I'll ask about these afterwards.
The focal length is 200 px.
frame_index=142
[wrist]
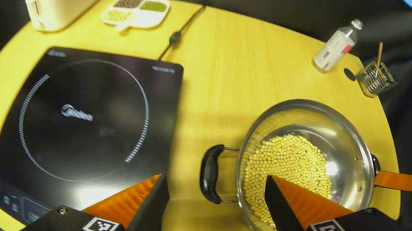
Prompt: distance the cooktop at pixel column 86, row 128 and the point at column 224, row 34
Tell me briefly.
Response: Around 422 mm, point to point.

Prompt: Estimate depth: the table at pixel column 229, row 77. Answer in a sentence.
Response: The camera is 401 mm from the table at pixel column 229, row 77.

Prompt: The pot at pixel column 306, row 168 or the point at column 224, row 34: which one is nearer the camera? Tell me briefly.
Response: Closer: the pot at pixel column 306, row 168

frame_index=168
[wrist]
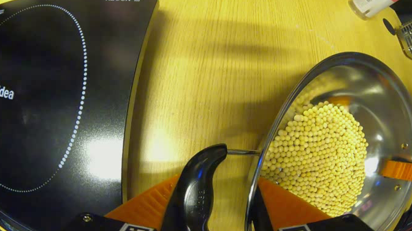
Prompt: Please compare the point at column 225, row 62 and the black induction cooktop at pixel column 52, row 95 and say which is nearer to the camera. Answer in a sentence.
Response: The closer one is the black induction cooktop at pixel column 52, row 95.

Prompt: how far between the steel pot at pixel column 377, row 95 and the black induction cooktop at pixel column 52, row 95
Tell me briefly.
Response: Somewhere around 352 mm.

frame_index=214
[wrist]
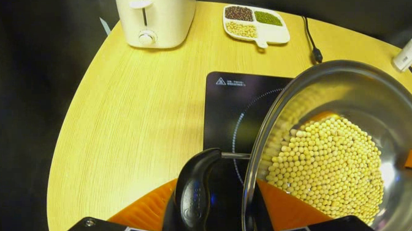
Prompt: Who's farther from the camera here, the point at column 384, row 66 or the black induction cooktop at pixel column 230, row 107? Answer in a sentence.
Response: The point at column 384, row 66 is further.

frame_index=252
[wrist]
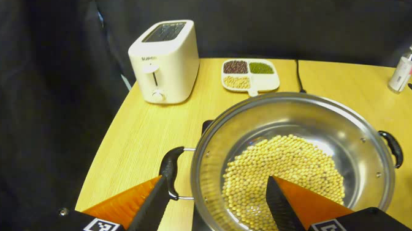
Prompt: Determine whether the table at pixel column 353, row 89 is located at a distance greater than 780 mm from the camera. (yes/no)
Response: no

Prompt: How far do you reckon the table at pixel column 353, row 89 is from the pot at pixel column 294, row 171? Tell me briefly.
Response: Looks like 393 mm.

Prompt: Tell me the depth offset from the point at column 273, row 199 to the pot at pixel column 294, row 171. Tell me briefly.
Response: Estimated 109 mm.

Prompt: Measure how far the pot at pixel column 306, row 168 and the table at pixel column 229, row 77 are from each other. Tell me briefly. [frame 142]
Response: Best guess: 259 mm.

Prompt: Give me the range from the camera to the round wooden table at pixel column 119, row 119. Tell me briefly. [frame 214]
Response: 247 mm or so.

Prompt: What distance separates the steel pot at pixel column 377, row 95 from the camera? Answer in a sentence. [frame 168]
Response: I'd say 174 mm.

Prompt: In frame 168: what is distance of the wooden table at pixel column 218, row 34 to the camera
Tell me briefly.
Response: Around 218 mm.

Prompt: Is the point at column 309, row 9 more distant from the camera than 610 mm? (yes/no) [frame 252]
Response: no

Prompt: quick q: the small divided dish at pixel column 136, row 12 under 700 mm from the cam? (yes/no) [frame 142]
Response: yes

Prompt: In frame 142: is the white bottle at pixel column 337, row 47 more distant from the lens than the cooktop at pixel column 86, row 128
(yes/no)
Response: yes

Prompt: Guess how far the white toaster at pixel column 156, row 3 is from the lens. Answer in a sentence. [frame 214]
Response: It's about 231 mm away.

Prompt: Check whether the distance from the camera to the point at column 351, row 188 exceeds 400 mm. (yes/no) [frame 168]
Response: no

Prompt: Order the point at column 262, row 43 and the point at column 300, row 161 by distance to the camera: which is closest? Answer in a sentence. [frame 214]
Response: The closer one is the point at column 300, row 161.

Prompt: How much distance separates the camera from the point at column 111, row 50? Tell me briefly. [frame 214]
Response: Around 310 mm.

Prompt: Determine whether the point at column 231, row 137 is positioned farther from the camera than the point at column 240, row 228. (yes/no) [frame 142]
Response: yes

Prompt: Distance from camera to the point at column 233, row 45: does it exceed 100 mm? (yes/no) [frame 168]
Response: yes

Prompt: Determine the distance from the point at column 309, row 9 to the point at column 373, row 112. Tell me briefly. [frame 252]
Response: Approximately 366 mm.

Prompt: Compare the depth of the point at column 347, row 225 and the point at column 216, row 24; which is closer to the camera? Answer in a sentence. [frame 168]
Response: The point at column 347, row 225 is closer.

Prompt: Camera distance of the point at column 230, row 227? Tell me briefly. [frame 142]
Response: Depth: 250 mm.

